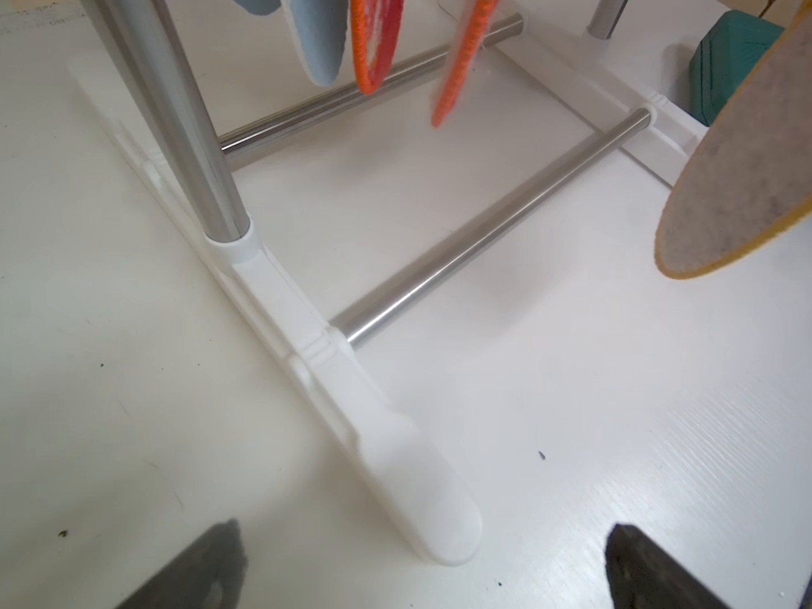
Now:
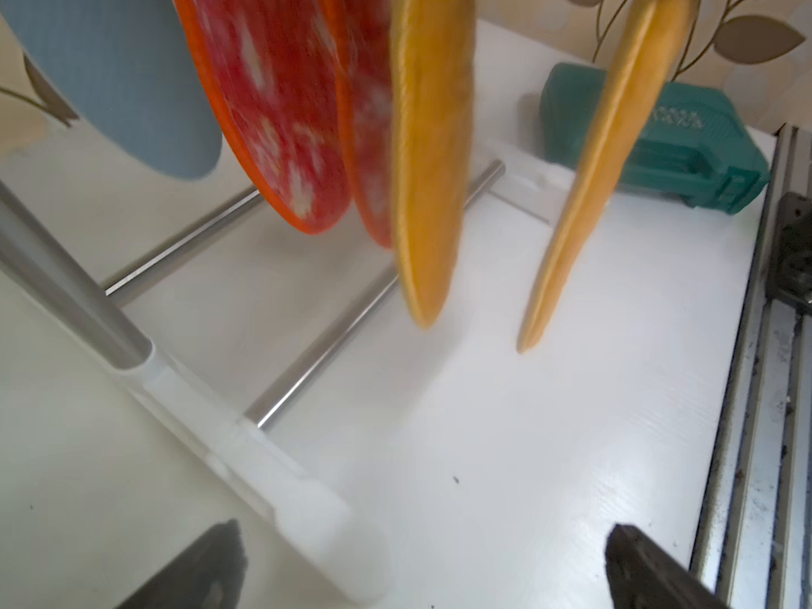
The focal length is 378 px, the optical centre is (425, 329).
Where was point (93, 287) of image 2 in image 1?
[213, 138]
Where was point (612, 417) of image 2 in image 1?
[727, 433]
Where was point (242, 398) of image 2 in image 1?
[329, 306]
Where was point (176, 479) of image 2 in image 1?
[248, 375]
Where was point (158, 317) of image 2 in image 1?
[254, 201]
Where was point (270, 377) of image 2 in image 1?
[356, 293]
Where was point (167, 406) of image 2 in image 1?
[256, 295]
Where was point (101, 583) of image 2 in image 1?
[163, 460]
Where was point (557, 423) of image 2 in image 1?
[662, 423]
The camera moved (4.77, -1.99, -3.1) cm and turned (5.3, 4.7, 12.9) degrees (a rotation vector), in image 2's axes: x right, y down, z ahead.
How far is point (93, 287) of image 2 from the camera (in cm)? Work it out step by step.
Same point in image 1: (213, 138)
Lens distortion: small, but non-square pixels can throw off triangulation
Estimated depth: about 18.2 cm
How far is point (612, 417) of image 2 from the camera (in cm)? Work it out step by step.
Same point in image 1: (727, 433)
Lens distortion: small
Corrected for the turn = (727, 433) rotated by (-5.3, -4.7, -12.9) degrees = (703, 399)
Disparity in x = 703 - 612 = 91 px
Pixels from centre = 703 - 425 = 278 px
Depth = (focal length * move right - pixels from centre * move ahead) / disparity = (378 * 4.77 - 278 * (-3.1)) / 91 = (1803.06 - (-861.8)) / 91 = 2664.86 / 91 = 29.3 cm
